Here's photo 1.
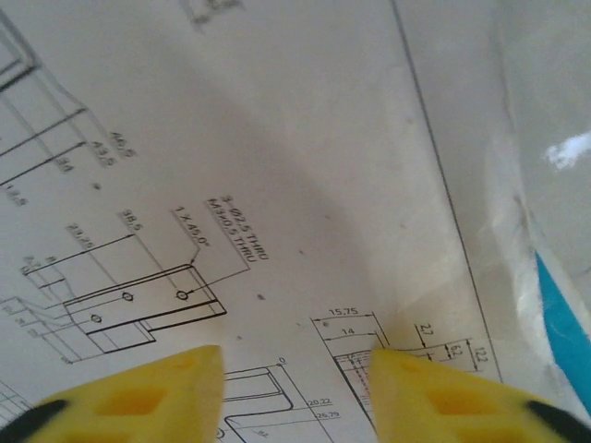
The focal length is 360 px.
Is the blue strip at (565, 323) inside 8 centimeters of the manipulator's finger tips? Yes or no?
yes
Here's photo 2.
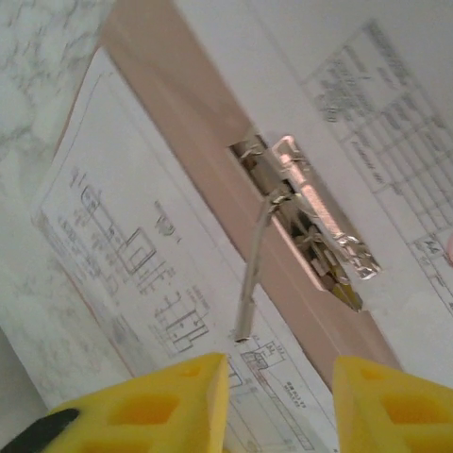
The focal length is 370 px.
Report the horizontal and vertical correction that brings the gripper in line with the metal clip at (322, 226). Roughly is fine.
2 centimeters to the right and 0 centimeters up
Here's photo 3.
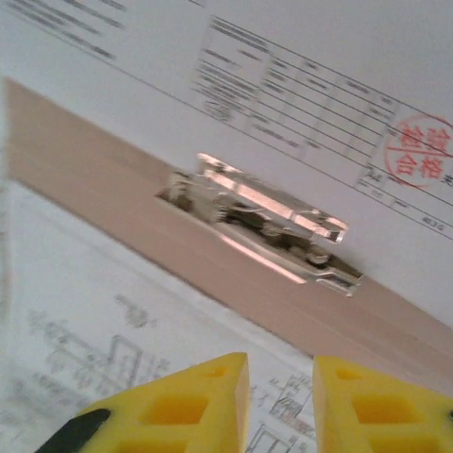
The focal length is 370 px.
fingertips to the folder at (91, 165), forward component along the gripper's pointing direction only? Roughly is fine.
11 centimeters
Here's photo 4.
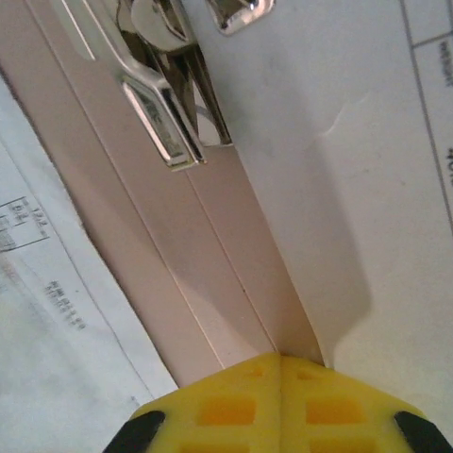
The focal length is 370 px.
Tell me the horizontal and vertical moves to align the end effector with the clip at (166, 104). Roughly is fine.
2 centimeters to the left and 7 centimeters up
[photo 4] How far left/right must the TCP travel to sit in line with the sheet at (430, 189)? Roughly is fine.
2 centimeters to the right
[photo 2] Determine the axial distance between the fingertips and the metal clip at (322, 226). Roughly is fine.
9 centimeters
